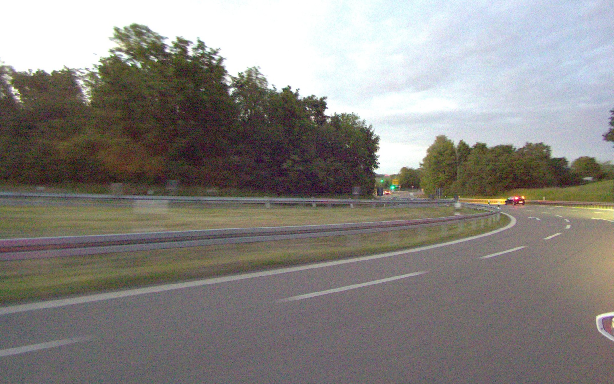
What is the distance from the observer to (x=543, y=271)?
21.7 ft

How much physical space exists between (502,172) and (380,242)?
71.6 meters

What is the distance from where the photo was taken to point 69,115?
2915cm

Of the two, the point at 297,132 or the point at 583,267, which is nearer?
the point at 583,267

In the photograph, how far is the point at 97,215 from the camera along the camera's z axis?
1111 cm

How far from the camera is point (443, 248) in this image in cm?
978

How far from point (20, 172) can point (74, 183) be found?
4420mm

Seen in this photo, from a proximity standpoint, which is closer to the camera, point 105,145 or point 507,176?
point 105,145

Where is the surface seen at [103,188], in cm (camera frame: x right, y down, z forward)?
(-1676, -49, 2566)

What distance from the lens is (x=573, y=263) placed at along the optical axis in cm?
745

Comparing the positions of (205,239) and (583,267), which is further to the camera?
(583,267)

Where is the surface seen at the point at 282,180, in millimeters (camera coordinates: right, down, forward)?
(-2769, -1363, 31932)

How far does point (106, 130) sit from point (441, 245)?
32.7 metres

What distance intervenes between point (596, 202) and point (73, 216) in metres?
50.8

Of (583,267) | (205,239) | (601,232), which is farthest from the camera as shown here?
(601,232)

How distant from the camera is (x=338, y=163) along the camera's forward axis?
38047mm

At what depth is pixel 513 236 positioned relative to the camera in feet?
42.2

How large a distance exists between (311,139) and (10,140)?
2633 centimetres

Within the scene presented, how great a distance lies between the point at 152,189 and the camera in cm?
2632

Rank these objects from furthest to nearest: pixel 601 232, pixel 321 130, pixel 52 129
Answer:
pixel 321 130 > pixel 52 129 > pixel 601 232

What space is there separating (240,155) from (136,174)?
10113 millimetres

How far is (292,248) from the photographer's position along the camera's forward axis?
371 inches

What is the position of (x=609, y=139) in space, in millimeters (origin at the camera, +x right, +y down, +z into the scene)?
(35512, -6275, 37322)
